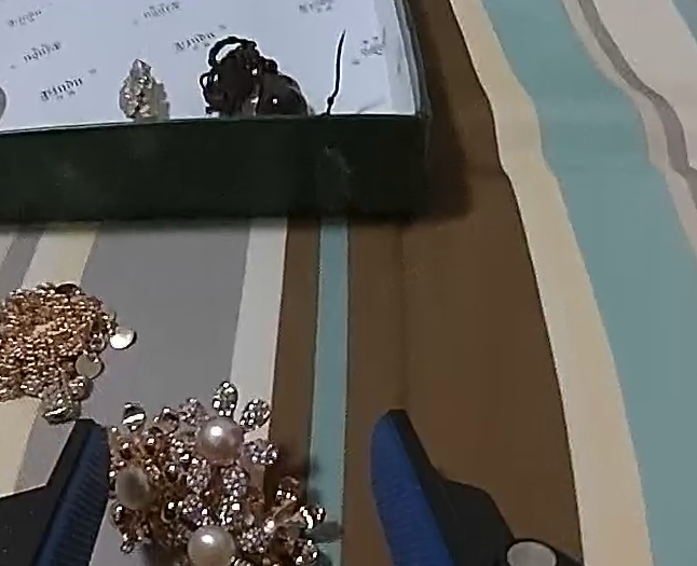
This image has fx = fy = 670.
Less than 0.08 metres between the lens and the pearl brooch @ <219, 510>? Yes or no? No
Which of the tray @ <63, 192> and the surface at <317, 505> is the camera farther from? The tray @ <63, 192>
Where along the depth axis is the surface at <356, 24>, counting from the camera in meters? ~0.267 metres
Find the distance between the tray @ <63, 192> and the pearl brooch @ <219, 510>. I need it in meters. ~0.107 metres
